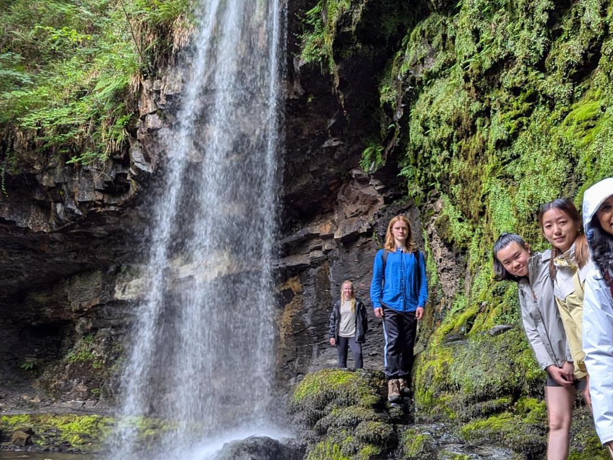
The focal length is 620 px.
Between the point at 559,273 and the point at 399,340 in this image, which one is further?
the point at 399,340

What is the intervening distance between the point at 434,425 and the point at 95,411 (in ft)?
38.3

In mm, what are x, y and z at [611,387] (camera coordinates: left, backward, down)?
(-1248, -2558, 642)

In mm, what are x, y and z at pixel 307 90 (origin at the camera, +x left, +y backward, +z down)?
(-18, -11745, -2644)

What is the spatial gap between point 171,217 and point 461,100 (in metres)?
8.04

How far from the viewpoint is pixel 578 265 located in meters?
3.58

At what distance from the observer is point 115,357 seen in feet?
57.5

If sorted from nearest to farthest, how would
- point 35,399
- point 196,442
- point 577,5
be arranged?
1. point 577,5
2. point 196,442
3. point 35,399

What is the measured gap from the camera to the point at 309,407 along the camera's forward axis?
7958 mm

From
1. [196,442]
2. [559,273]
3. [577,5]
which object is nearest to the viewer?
[559,273]

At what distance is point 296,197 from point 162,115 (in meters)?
3.35

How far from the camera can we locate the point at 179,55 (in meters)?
13.1

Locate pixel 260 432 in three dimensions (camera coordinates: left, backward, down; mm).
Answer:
(747, -10295, 3324)

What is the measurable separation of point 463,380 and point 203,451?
529 cm

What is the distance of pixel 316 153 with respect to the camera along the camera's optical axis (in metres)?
12.8

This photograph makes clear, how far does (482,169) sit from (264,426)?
20.3 ft

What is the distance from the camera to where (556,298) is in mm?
3784

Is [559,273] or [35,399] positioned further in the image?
[35,399]

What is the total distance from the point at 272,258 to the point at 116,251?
16.1 ft

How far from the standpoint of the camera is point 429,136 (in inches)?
368

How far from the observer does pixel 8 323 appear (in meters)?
19.4

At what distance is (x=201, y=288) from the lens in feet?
48.0

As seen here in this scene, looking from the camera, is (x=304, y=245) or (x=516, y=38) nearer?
(x=516, y=38)
